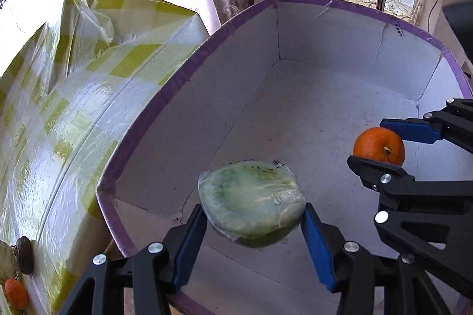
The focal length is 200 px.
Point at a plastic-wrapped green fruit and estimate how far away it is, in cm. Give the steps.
Position in the image: (250, 197)
Edge pixels: (207, 218), (299, 186)
Span in the image = √((299 − 207)² + (218 − 186)²) = 97 px
Real span ≈ 5.5 cm
Distance = focal length × real span ÷ span in the image = 200 × 5.5 ÷ 97 = 11.3 cm
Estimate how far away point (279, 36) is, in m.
0.264
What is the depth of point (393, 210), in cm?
8.5
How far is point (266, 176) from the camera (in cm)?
12.2
